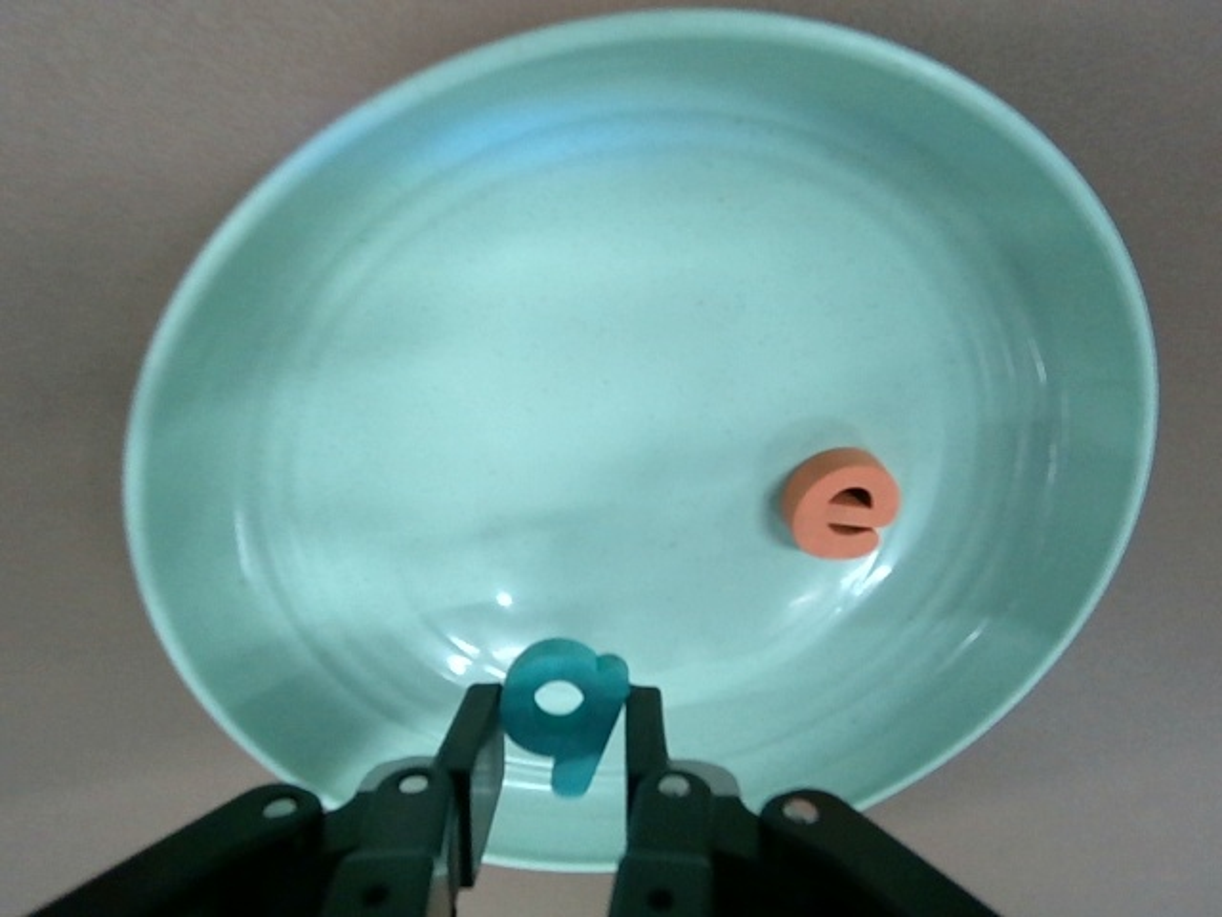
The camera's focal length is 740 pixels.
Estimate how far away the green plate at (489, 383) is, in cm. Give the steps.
Real size: about 18.0 cm
Edges: (134, 406), (1154, 410)
Apparent size = sqrt((1154 - 134)^2 + (410 - 406)^2) = 1020 px
Distance = focal length * real size / apparent size = 740 * 18.0 / 1020 = 13.1 cm
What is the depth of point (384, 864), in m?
0.092
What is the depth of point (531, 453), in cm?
15.4
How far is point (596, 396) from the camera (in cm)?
14.9
